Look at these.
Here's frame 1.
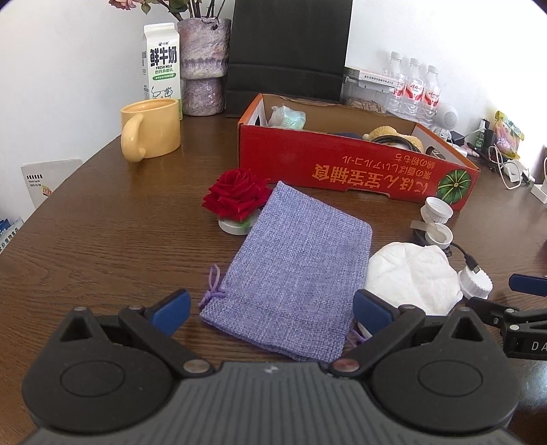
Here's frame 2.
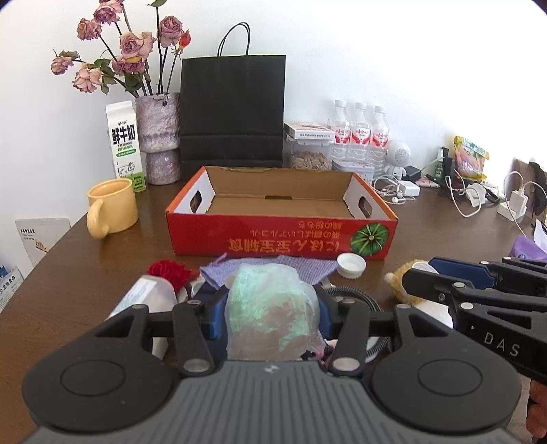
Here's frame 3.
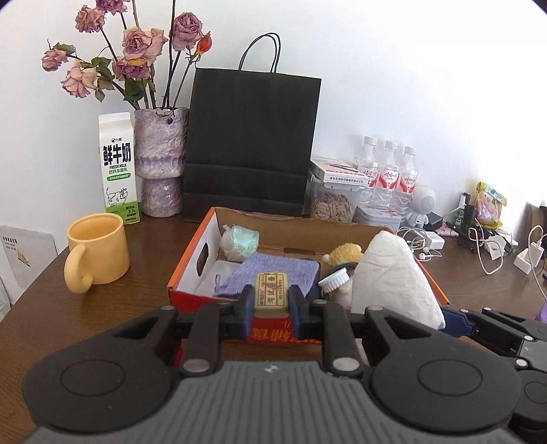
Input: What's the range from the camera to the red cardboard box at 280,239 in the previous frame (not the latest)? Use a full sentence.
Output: The camera sees the red cardboard box at 280,239 in the previous frame (not the latest) at a depth of 0.347 meters.
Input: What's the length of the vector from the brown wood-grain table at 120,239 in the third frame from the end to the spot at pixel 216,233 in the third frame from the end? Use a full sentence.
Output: The distance from the brown wood-grain table at 120,239 in the third frame from the end to the spot at pixel 216,233 in the third frame from the end is 0.095 meters.
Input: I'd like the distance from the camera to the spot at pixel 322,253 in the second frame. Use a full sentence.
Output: Looking through the camera, the spot at pixel 322,253 in the second frame is about 0.360 meters away.
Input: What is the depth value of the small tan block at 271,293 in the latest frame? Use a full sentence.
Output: Looking through the camera, the small tan block at 271,293 in the latest frame is about 0.131 meters away.
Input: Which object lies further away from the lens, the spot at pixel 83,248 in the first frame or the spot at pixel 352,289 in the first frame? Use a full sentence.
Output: Measured from the camera, the farther of the spot at pixel 83,248 in the first frame and the spot at pixel 352,289 in the first frame is the spot at pixel 83,248 in the first frame.
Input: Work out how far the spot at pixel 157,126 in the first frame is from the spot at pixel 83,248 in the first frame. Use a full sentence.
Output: The vector from the spot at pixel 157,126 in the first frame to the spot at pixel 83,248 in the first frame has a length of 0.211 meters.
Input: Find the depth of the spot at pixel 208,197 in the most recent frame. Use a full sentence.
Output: Looking through the camera, the spot at pixel 208,197 in the most recent frame is about 0.526 meters away.
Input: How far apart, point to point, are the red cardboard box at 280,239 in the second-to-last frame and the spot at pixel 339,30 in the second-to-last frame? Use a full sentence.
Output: The 3D distance between the red cardboard box at 280,239 in the second-to-last frame and the spot at pixel 339,30 in the second-to-last frame comes to 0.635 meters.
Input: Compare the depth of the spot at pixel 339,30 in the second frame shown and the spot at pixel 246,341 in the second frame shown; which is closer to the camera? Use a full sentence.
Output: Depth-wise, of the spot at pixel 339,30 in the second frame shown and the spot at pixel 246,341 in the second frame shown, the nearer is the spot at pixel 246,341 in the second frame shown.
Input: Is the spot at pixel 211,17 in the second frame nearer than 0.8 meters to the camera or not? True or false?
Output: true
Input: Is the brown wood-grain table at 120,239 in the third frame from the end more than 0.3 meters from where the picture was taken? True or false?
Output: false
